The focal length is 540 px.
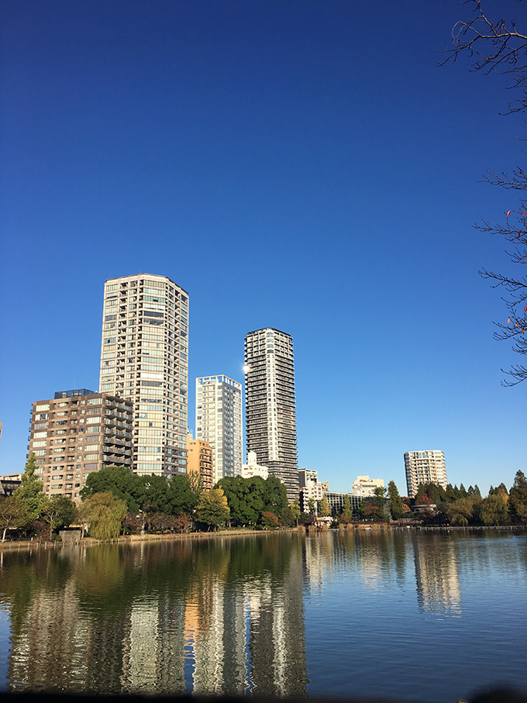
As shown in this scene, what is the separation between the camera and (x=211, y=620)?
32312 mm

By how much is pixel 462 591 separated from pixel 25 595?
3411 cm

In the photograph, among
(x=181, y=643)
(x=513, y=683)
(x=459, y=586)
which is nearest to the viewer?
(x=513, y=683)

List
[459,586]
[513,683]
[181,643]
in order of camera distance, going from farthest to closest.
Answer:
1. [459,586]
2. [181,643]
3. [513,683]

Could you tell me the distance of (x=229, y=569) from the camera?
201 ft

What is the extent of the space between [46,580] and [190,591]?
16.2 m

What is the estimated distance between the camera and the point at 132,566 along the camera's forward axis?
211 ft

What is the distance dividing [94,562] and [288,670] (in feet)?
181

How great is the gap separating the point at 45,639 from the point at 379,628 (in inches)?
701

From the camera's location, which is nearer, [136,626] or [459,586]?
[136,626]

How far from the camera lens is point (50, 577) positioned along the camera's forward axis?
2084 inches

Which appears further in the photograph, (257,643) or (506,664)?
(257,643)

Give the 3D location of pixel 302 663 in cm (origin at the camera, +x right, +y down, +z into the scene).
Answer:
(170, 1359, 2352)

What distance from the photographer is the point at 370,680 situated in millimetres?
21094

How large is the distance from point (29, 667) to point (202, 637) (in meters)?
8.76

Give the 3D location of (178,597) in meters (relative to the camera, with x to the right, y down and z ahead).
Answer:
(-6.41, 18.55, 40.81)

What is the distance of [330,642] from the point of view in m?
27.3

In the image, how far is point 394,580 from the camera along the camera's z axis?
163 ft

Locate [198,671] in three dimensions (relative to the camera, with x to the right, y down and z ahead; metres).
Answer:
(-2.69, 13.15, 22.20)

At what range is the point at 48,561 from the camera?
235 feet

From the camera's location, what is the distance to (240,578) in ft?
174

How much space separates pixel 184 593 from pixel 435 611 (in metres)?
19.1
